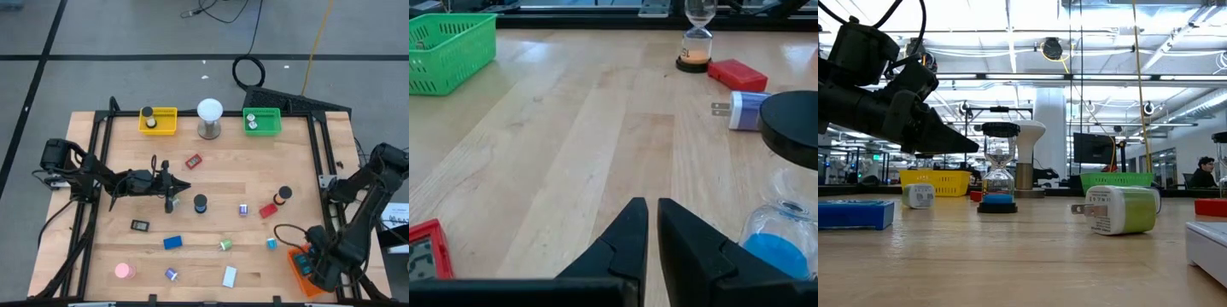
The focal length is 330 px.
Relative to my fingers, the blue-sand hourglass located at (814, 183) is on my right.
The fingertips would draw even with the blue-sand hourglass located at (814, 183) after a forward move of 1.3cm.
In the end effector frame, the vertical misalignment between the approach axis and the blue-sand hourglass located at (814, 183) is 0.3cm up.
